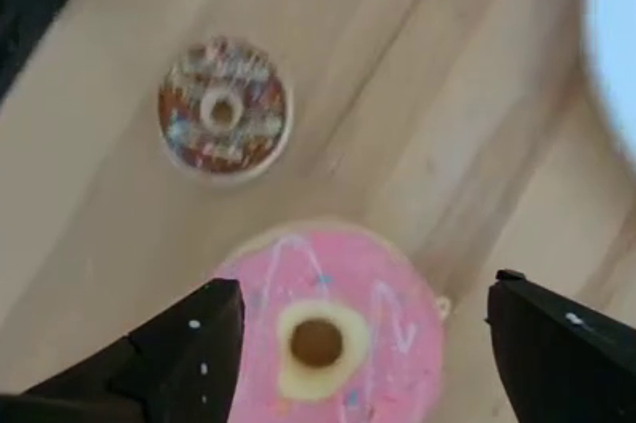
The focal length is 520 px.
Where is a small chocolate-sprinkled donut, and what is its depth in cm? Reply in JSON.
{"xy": [221, 107], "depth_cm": 17.4}
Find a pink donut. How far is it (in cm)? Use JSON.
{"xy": [321, 343], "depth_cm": 17.5}
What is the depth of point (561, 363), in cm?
7.9
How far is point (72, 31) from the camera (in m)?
0.192
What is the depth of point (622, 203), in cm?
19.1
